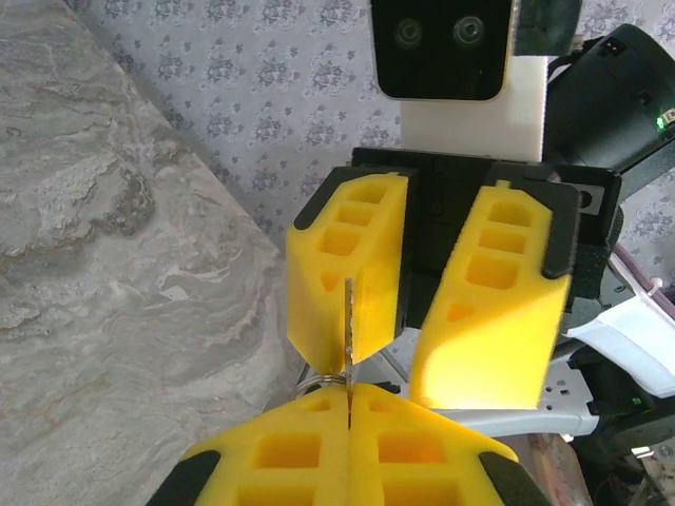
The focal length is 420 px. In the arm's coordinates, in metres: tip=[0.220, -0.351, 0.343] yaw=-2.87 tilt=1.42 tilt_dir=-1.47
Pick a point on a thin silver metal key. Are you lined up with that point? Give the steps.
Thin silver metal key: at (348, 316)
Going straight down, the gripper lands at: (348, 409)
Gap right in the picture ≈ -0.015 m
Gap up in the picture ≈ 0.010 m
Picture right, in the arm's axes = (cos(yaw), sin(yaw)) = (cos(-2.87), sin(-2.87)) = (-0.963, -0.268)
Picture up, in the arm's axes = (-sin(yaw), cos(yaw)) = (0.268, -0.963)
Move = gap right × picture right + gap up × picture up = -0.015 × (-0.963, -0.268) + 0.010 × (0.268, -0.963) = (0.017, -0.006) m
Goal = tip + move = (0.220, -0.351) + (0.017, -0.006) = (0.237, -0.357) m
Distance to move = √(0.017² + (-0.006)²) = 0.018 m
Lined up (within 0.02 m)? 0.018 < 0.02, so yes
